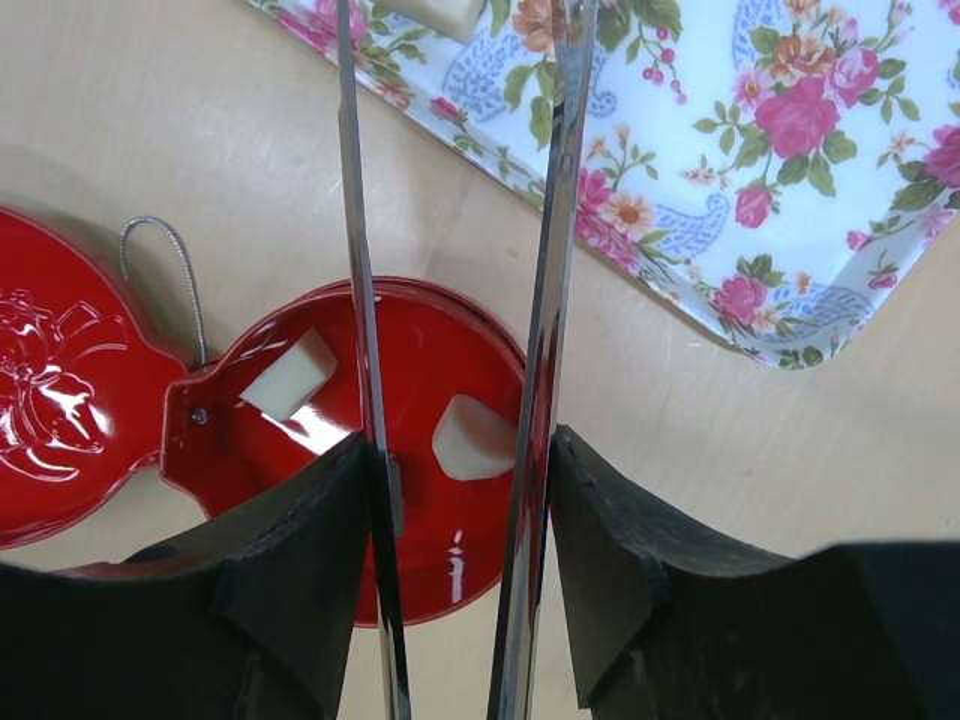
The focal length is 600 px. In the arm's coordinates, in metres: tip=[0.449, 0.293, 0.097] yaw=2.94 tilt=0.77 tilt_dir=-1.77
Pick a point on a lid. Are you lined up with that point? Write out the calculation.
Lid: at (87, 368)
Going straight down, the gripper lands at: (467, 407)
Gap right in the image ~ -0.121 m
Gap up in the image ~ 0.015 m
Image right, in the arm's axes = (cos(yaw), sin(yaw)) = (cos(2.94), sin(2.94)) = (-0.980, 0.200)
Image up, in the arm's axes = (-sin(yaw), cos(yaw)) = (-0.200, -0.980)
Move = gap right * image right + gap up * image up = -0.121 * (-0.980, 0.200) + 0.015 * (-0.200, -0.980) = (0.116, -0.039) m
Goal = tip + move = (0.449, 0.293) + (0.116, -0.039) = (0.565, 0.254) m
Length of the move = sqrt(0.116**2 + (-0.039)**2) = 0.122 m
Lined up (within 0.02 m)? 0.122 >= 0.02, so no
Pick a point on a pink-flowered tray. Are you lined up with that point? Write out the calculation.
Pink-flowered tray: at (771, 161)
Going straight down, the gripper lands at: (467, 407)
Gap right in the image ~ 0.101 m
Gap up in the image ~ 0.080 m
Image right, in the arm's axes = (cos(yaw), sin(yaw)) = (cos(2.94), sin(2.94)) = (-0.980, 0.200)
Image up, in the arm's axes = (-sin(yaw), cos(yaw)) = (-0.200, -0.980)
Move = gap right * image right + gap up * image up = 0.101 * (-0.980, 0.200) + 0.080 * (-0.200, -0.980) = (-0.115, -0.058) m
Goal = tip + move = (0.449, 0.293) + (-0.115, -0.058) = (0.334, 0.235) m
Length of the move = sqrt((-0.115)**2 + (-0.058)**2) = 0.129 m
Lined up (within 0.02 m)? 0.129 >= 0.02, so no
